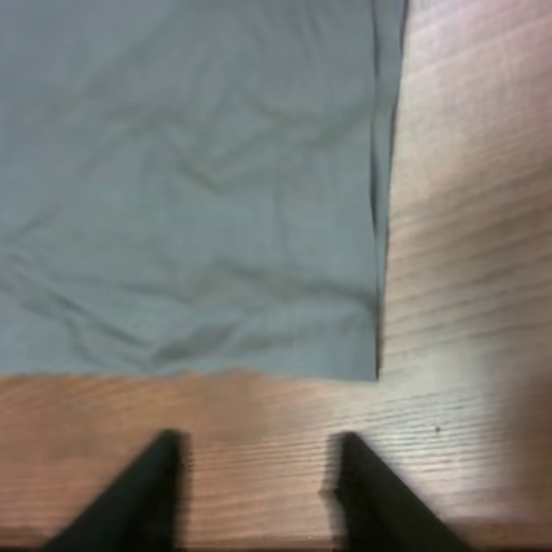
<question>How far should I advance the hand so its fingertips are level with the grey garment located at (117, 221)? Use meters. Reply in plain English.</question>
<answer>The remaining forward travel before the fingers are even with the grey garment located at (117, 221) is 0.205 m.</answer>
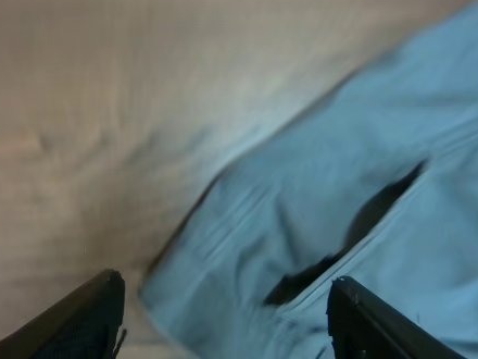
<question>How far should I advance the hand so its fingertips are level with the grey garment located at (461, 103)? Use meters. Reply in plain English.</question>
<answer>The remaining forward travel before the fingers are even with the grey garment located at (461, 103) is 0.165 m.</answer>
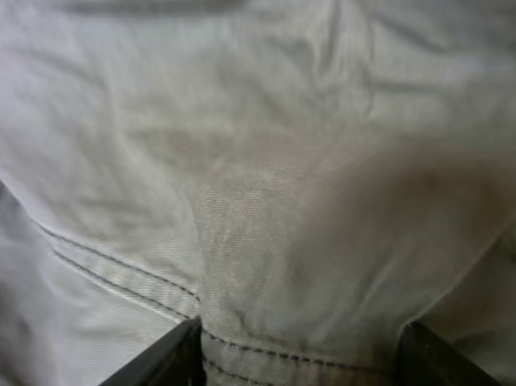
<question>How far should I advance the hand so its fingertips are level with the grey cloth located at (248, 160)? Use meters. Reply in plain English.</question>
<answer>The remaining forward travel before the fingers are even with the grey cloth located at (248, 160) is 0.034 m.</answer>
